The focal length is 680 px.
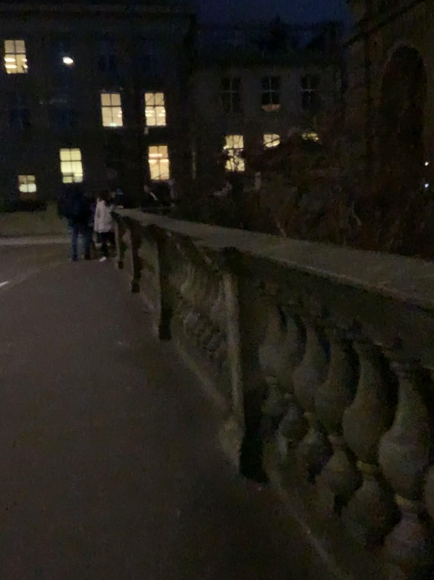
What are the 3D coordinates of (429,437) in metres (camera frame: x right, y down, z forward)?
(0.56, 0.39, 1.79)

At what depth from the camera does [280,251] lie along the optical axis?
2361 mm

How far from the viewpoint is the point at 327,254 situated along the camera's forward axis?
2.07m

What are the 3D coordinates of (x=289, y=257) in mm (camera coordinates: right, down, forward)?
(237, -106, 2209)

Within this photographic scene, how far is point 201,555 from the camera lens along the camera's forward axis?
7.88ft

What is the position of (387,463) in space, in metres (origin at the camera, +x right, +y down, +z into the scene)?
(0.49, 0.50, 1.96)

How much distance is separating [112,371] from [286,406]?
2.38 m

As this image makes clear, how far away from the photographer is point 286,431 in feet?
9.29

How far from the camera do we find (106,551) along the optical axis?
97.3 inches

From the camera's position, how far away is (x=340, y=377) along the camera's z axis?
2327 mm

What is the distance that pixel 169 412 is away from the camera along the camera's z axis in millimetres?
4001

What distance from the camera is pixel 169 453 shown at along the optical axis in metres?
3.37

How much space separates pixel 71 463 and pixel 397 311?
2.16 m

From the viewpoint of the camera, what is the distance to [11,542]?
2597 mm
